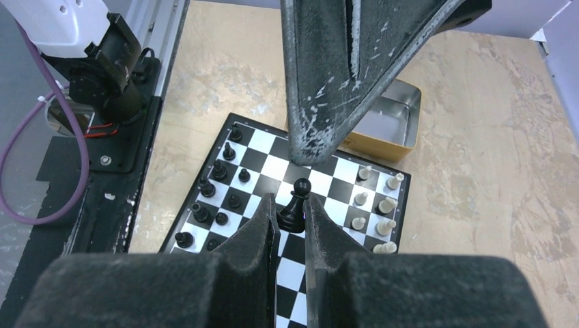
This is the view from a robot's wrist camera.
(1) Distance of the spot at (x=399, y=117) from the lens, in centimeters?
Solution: 48.6 centimeters.
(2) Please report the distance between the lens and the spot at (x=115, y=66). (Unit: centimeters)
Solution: 32.4 centimeters.
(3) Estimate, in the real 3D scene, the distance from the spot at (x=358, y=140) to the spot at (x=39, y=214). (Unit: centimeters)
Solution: 42.3 centimeters.
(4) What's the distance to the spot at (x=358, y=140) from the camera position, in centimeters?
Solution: 42.6 centimeters.
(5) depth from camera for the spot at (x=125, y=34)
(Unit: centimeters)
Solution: 33.0 centimeters.
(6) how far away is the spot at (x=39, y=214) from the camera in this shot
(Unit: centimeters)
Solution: 36.3 centimeters.
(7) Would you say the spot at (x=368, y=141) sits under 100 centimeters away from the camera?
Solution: Yes.
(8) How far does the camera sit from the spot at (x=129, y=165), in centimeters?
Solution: 39.8 centimeters.
